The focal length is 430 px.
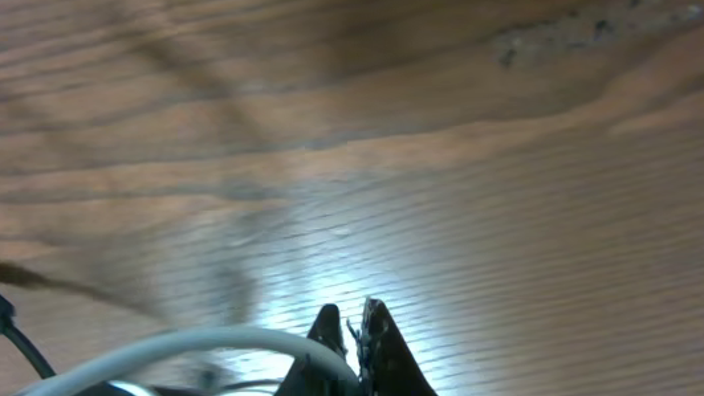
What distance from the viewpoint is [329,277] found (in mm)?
196

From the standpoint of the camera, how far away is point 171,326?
0.651 ft

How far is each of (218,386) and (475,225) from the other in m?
0.142

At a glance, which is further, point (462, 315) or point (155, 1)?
point (462, 315)

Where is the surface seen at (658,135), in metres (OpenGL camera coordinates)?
(0.134, 0.027, -0.189)

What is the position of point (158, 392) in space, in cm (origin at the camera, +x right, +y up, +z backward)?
(-9.3, -9.3, -20.4)

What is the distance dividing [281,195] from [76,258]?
99mm

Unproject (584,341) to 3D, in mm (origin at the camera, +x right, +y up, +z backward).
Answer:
(109, -67, -204)

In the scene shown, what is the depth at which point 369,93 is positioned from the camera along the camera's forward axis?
0.601 feet

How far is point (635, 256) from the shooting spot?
19.8 centimetres

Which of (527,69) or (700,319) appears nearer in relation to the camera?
(527,69)

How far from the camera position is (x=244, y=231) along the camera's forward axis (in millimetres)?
192

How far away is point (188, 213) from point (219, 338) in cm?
6.0

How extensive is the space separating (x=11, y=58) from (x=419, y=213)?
18.8 cm

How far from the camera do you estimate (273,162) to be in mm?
187

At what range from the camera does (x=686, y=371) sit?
208 mm

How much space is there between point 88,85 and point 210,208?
7.4cm

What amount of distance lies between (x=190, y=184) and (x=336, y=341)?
5.11 inches

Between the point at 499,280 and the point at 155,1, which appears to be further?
the point at 499,280

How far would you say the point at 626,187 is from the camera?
19.2cm

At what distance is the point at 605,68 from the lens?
0.183 m
